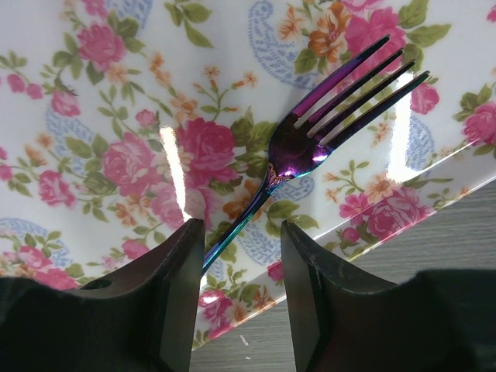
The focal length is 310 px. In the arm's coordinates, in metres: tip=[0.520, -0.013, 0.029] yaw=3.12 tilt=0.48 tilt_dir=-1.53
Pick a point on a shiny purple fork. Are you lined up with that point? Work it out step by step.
Shiny purple fork: pixel (298, 149)
Spot straight below the gripper: (242, 223)
Offset right in the picture ≈ 0.025 m
Offset up in the picture ≈ 0.040 m
Picture right, in the arm's axes = (cos(yaw), sin(yaw)) = (cos(3.12), sin(3.12)) = (-1.000, 0.022)
Picture up, in the arm's axes = (-sin(yaw), cos(yaw)) = (-0.022, -1.000)
Move = offset right × picture right + offset up × picture up = 0.025 × (-1.000, 0.022) + 0.040 × (-0.022, -1.000) = (-0.026, -0.039) m
Target = tip + move = (0.520, -0.013) + (-0.026, -0.039) = (0.494, -0.052) m
Length of the move = √((-0.026)² + (-0.039)²) = 0.047 m
Lined up (within 0.02 m)? 0.047 ≥ 0.02, so no
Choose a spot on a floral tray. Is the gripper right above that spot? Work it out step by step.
Floral tray: pixel (142, 106)
Spot straight below the gripper: (242, 223)
Offset right in the picture ≈ -0.041 m
Offset up in the picture ≈ 0.057 m
Picture right, in the arm's axes = (cos(yaw), sin(yaw)) = (cos(3.12), sin(3.12)) = (-1.000, 0.022)
Picture up, in the arm's axes = (-sin(yaw), cos(yaw)) = (-0.022, -1.000)
Move = offset right × picture right + offset up × picture up = -0.041 × (-1.000, 0.022) + 0.057 × (-0.022, -1.000) = (0.040, -0.058) m
Target = tip + move = (0.520, -0.013) + (0.040, -0.058) = (0.560, -0.071) m
Length of the move = √(0.040² + (-0.058)²) = 0.070 m
Lined up (within 0.02 m)? 0.070 ≥ 0.02, so no
